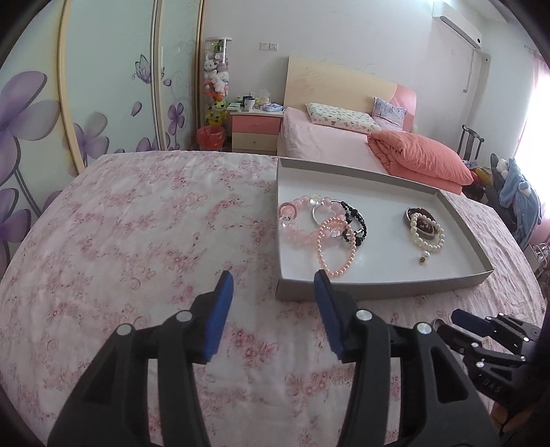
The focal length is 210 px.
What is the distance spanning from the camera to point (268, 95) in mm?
1820

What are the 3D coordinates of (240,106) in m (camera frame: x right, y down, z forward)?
(-0.313, -1.090, 1.722)

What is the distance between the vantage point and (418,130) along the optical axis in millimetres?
2006

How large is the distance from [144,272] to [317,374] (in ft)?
0.60

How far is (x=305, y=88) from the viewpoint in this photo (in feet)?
5.69

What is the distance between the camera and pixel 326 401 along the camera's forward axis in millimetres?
113

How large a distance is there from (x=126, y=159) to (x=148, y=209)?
209 millimetres

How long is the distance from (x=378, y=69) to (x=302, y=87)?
891 millimetres

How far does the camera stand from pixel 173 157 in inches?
13.91

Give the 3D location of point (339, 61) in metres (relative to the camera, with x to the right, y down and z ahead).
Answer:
(0.653, -1.627, 1.576)

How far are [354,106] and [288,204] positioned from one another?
2132 mm

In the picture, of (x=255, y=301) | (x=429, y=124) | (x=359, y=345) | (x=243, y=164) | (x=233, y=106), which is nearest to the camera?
(x=359, y=345)

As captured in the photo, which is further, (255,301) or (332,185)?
(332,185)

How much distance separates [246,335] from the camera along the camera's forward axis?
0.15 m

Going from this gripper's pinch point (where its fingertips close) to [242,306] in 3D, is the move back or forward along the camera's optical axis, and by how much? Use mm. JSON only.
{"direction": "forward", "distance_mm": 39}

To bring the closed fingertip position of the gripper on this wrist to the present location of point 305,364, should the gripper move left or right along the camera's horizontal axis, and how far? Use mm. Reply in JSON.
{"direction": "right", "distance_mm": 25}

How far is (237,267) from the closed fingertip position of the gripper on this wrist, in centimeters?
7.8

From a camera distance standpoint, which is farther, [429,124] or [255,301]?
[429,124]

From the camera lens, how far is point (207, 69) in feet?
4.80

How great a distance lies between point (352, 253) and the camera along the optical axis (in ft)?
0.70

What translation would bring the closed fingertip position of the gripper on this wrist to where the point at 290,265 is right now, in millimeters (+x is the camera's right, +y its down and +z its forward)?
(16, 6, 75)

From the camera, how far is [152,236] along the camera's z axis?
0.695ft

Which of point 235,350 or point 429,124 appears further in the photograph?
point 429,124

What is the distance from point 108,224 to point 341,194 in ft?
1.09

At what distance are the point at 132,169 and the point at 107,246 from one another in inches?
7.53

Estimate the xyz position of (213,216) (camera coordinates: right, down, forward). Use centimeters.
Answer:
(-7.3, -1.0, 24.7)

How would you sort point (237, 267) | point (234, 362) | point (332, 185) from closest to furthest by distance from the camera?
point (234, 362)
point (237, 267)
point (332, 185)
